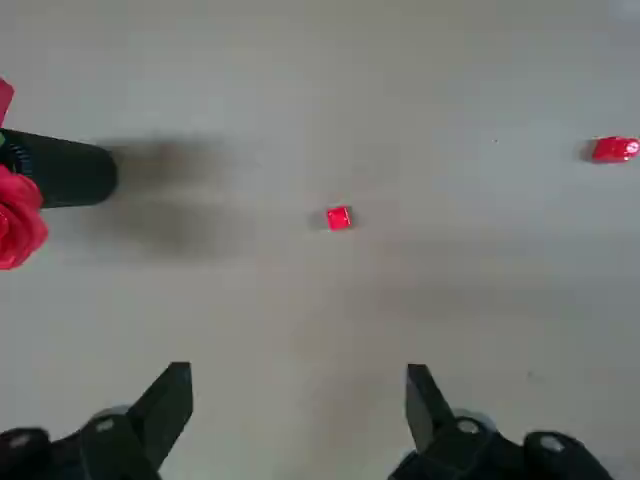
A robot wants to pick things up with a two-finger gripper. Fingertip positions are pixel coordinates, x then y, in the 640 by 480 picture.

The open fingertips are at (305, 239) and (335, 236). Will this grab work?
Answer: No

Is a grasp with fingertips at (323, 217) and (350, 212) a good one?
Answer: Yes

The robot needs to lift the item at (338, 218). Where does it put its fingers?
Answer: [[322, 221], [353, 213]]

